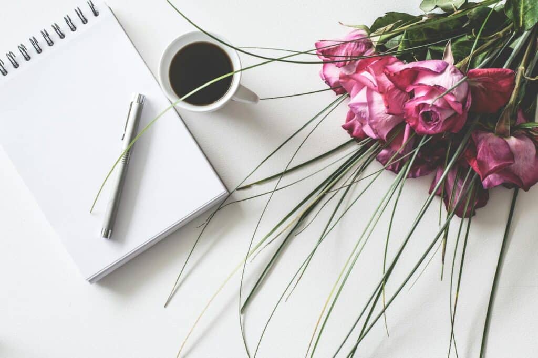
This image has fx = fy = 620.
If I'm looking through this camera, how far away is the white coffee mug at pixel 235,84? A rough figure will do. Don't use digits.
Fifty-five centimetres.
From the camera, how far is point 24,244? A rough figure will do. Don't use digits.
Sixty-two centimetres.
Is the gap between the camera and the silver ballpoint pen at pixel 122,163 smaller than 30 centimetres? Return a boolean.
False
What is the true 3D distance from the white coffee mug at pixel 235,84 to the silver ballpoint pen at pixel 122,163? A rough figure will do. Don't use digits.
Fourteen centimetres.
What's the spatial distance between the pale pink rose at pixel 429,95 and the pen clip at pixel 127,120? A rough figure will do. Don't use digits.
Twenty-nine centimetres.
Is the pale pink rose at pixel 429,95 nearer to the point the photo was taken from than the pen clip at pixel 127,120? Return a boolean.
True
